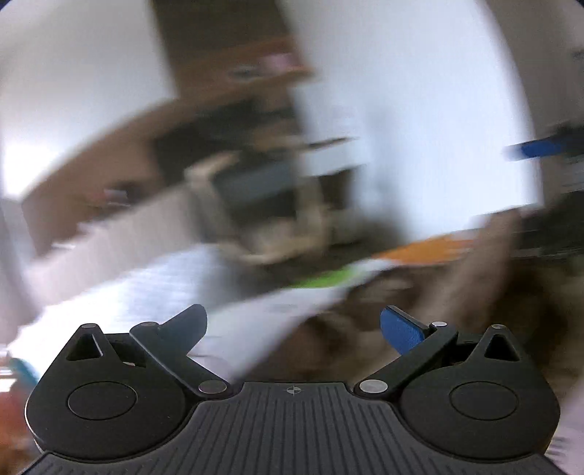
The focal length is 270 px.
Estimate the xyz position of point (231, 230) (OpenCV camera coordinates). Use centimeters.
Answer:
(-28.0, -6.3, 119.8)

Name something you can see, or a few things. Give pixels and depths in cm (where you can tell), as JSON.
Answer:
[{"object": "cartoon-print mat", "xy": [292, 303], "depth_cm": 53.4}, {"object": "blurred brown garment", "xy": [420, 292]}]

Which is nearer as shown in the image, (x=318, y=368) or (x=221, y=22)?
(x=318, y=368)

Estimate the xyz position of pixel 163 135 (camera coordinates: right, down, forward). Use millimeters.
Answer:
(-936, -777, 1688)

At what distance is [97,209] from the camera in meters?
1.657

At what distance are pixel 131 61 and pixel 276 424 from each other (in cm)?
201.4

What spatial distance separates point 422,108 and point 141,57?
5.440 ft

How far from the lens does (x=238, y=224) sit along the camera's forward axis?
3.931 ft

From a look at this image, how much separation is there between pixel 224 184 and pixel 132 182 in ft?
3.671

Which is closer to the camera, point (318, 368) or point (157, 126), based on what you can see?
point (318, 368)

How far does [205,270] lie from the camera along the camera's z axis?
1.026 m

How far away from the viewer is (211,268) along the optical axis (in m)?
1.025

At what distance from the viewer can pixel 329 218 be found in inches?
48.05

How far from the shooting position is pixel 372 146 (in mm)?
1452

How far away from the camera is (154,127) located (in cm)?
160.4

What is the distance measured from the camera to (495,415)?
1.64 inches

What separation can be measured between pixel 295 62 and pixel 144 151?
4.073 ft

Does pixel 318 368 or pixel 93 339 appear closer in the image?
pixel 93 339
